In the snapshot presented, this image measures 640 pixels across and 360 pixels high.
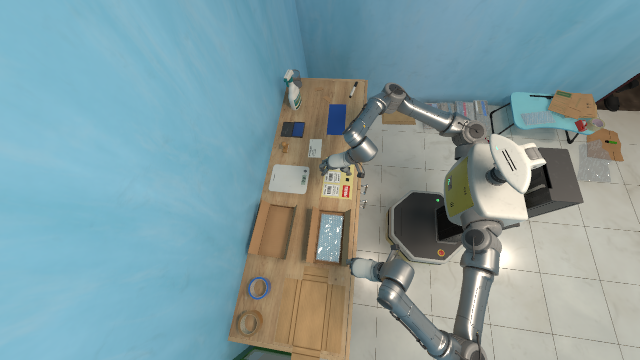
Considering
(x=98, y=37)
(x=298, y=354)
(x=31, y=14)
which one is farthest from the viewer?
(x=298, y=354)

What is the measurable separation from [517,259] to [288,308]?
1832mm

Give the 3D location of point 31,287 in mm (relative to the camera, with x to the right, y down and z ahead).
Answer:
(-471, 176, 372)

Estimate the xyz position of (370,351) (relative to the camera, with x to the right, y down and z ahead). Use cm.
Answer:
(36.5, 123.8, 164.6)

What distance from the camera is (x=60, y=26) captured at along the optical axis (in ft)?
1.247

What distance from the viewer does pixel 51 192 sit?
0.387 meters

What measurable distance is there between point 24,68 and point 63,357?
0.506 meters

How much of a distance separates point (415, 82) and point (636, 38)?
141.7 cm

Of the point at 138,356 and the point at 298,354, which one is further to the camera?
the point at 298,354

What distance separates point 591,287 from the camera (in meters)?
1.672

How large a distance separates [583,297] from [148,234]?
8.789ft

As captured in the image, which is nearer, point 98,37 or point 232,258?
point 98,37

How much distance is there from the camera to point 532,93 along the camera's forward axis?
2.027 meters

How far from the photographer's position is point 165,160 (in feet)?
2.030

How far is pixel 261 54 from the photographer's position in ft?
3.806

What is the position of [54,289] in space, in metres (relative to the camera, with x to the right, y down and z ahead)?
(-0.469, 0.193, 0.403)

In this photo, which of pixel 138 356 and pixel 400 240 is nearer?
pixel 138 356

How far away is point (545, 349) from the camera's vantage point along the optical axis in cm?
156.3

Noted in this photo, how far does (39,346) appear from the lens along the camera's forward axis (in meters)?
0.389

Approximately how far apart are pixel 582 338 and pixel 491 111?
1.922m

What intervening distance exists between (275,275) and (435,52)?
80.79 inches

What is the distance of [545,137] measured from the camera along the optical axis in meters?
2.138

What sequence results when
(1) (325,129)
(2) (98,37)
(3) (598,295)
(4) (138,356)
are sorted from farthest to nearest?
(3) (598,295)
(1) (325,129)
(4) (138,356)
(2) (98,37)
